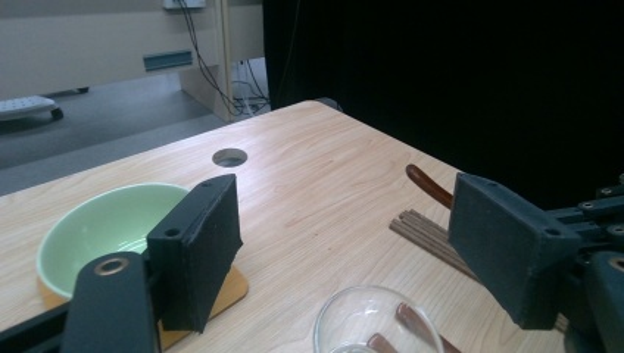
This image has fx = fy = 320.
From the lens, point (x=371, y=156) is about 49 cm away.
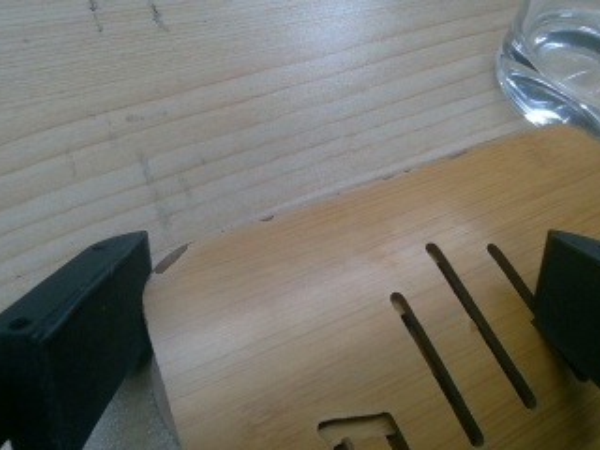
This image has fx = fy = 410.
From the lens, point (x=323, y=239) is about 9 cm away.
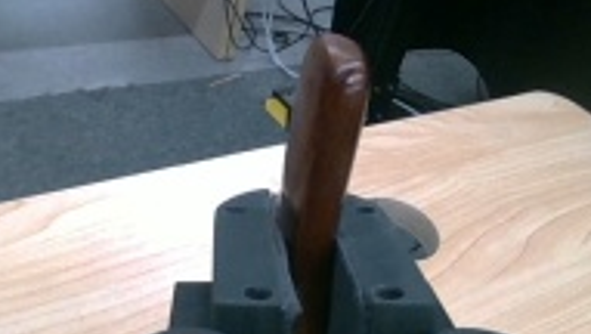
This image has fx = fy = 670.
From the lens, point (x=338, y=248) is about 9 cm away.
